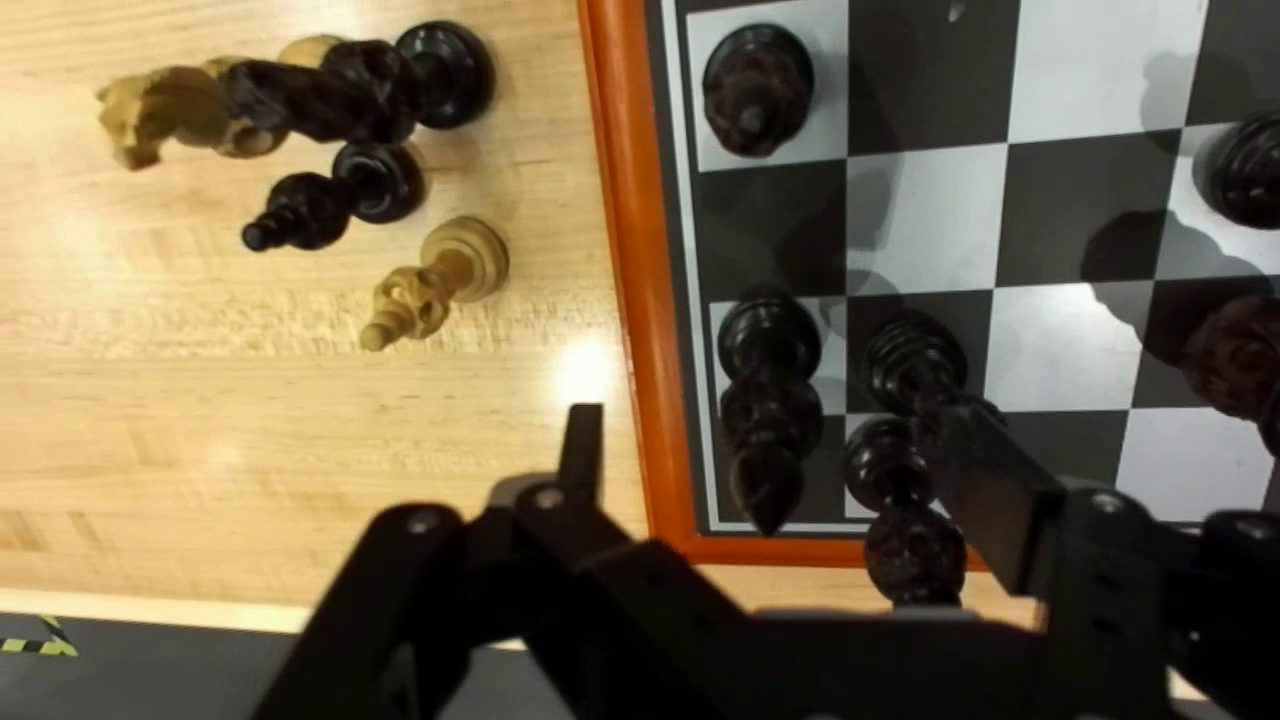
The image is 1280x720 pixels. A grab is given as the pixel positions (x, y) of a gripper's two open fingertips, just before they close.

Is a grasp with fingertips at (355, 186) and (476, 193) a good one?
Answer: No

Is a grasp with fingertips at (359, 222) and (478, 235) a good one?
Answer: No

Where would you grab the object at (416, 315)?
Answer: [[404, 186], [446, 383]]

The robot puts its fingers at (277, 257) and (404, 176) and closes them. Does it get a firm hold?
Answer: Yes

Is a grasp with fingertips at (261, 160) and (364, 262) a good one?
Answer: Yes

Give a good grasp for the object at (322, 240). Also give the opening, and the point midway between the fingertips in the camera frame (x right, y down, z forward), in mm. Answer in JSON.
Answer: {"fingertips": [[296, 255], [351, 143]], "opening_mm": 42, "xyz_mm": [-91, -46, 210]}

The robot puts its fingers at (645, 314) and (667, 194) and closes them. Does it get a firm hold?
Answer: No

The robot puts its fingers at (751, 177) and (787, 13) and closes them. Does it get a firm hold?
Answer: Yes

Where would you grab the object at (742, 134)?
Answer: [[668, 49], [850, 145]]

